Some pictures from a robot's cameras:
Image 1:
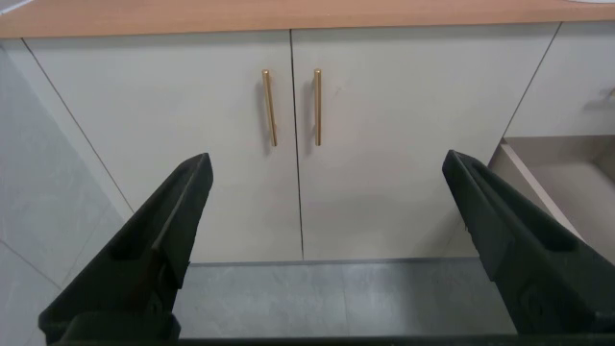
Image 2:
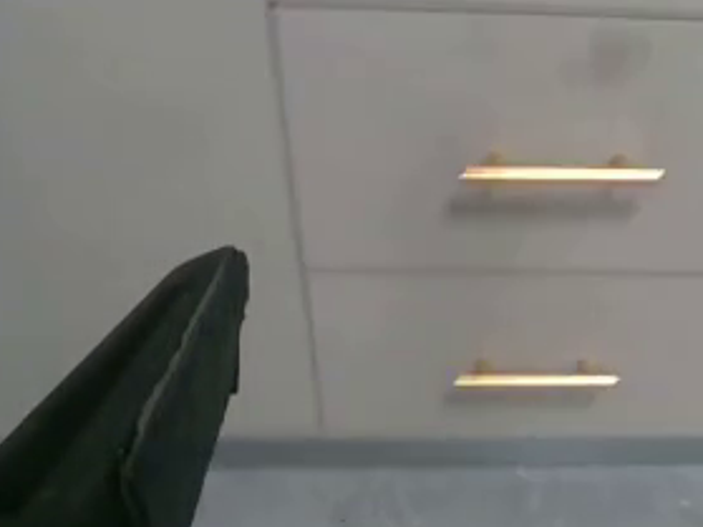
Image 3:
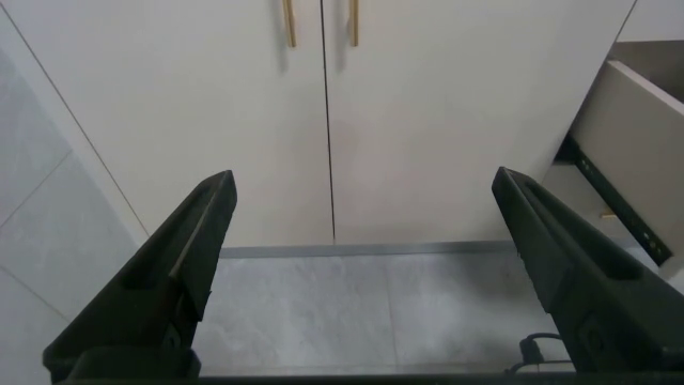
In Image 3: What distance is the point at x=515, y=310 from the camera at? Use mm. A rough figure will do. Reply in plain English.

The camera sees the point at x=515, y=310 at a depth of 759 mm.

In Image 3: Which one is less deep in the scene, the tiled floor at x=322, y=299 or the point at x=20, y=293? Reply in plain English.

Between the tiled floor at x=322, y=299 and the point at x=20, y=293, the one closer to the camera is the point at x=20, y=293.

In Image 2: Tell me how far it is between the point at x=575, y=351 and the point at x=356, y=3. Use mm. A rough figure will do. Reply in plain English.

From the point at x=575, y=351 to the point at x=356, y=3 it is 388 mm.

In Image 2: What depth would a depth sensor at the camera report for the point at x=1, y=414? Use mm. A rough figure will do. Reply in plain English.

The distance from the camera to the point at x=1, y=414 comes out to 861 mm.

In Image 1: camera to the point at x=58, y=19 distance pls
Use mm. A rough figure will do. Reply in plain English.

From where the picture was taken, the point at x=58, y=19 is about 422 mm away.

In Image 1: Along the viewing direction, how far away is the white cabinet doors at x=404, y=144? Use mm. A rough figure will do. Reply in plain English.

The camera depth at the white cabinet doors at x=404, y=144 is 593 mm.

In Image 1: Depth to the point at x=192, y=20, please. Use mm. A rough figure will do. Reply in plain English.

From the lens, the point at x=192, y=20 is about 419 mm away.

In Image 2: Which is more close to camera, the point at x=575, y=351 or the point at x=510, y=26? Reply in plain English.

Comparing the point at x=575, y=351 and the point at x=510, y=26, the smaller distance from the camera belongs to the point at x=510, y=26.

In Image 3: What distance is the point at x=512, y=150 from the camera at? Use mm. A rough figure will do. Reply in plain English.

From the lens, the point at x=512, y=150 is about 590 mm away.

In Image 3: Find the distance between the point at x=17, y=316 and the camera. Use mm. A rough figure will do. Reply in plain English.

The estimated depth of the point at x=17, y=316 from the camera is 469 mm.

